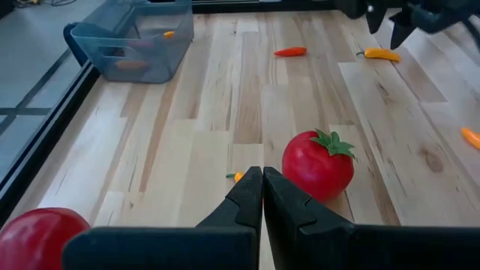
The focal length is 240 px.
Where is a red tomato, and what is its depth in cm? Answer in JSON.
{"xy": [319, 163], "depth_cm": 21.4}
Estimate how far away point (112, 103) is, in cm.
36.9
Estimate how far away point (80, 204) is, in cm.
26.4
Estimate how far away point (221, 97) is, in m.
0.365
